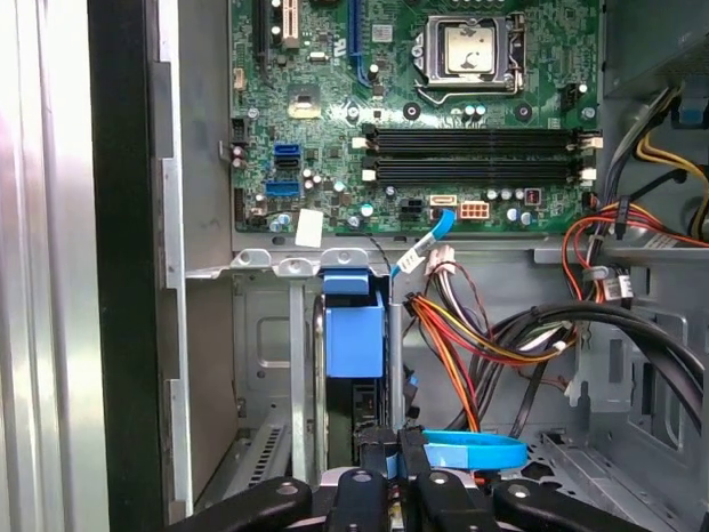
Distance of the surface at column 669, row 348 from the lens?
216 mm
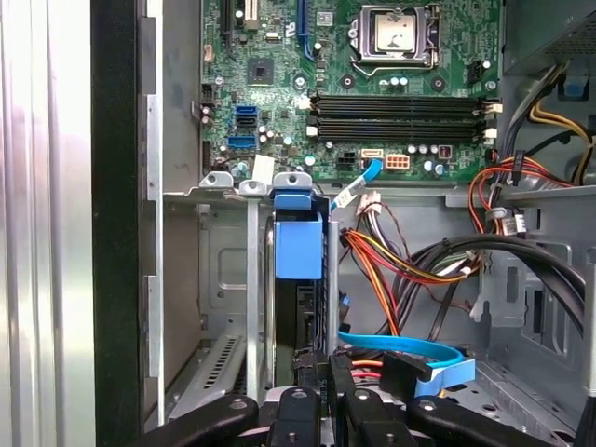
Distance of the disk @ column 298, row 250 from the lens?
171 mm
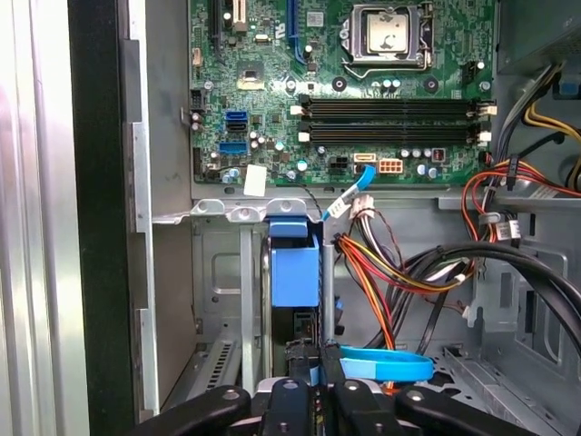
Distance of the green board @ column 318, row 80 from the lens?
297 mm
